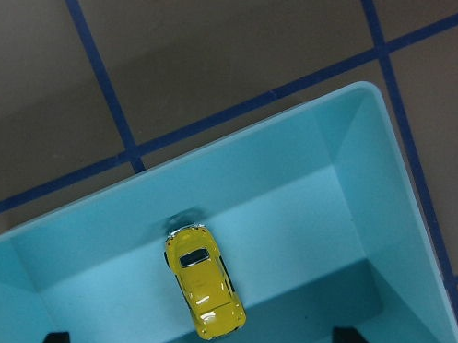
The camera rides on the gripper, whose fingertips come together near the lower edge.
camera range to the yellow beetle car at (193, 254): 0.359 m.
